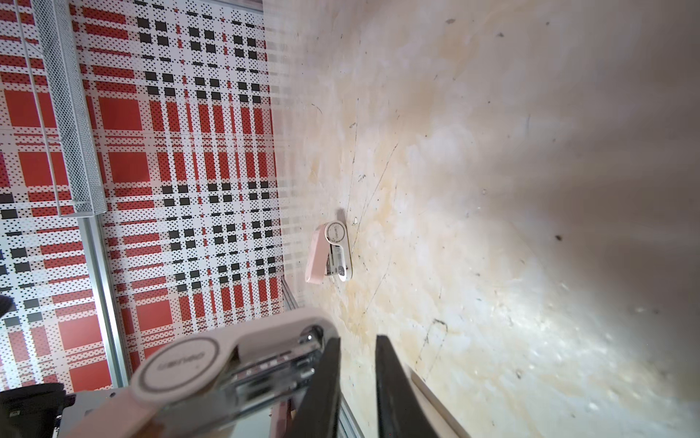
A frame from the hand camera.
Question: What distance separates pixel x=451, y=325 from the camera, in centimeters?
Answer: Approx. 15.0 centimetres.

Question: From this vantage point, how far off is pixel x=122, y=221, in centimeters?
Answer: Approx. 60.5 centimetres.

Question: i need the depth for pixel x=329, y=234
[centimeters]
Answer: Approx. 27.0 centimetres.

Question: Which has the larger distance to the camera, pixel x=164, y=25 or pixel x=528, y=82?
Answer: Pixel x=164, y=25.

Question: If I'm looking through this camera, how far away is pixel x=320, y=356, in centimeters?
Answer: Approx. 8.6 centimetres.

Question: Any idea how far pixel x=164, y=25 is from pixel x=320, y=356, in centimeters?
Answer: Approx. 84.0 centimetres.

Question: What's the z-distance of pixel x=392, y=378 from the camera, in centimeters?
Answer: Approx. 7.1 centimetres.

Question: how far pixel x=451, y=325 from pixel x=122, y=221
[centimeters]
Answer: Approx. 78.3 centimetres.

